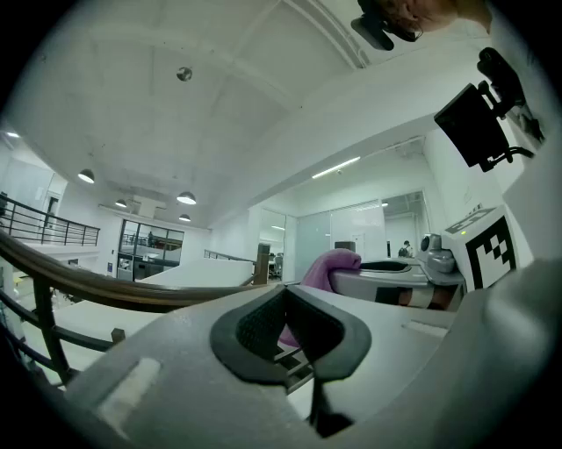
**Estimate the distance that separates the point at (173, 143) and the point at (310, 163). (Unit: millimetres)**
Around 3128 millimetres, point to point.

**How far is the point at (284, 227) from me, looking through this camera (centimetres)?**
That's 416.2 centimetres.

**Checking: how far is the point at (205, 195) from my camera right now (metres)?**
It's 4.135 metres away.

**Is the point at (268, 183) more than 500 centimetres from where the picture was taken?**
No.

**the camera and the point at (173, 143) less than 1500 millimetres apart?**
No.

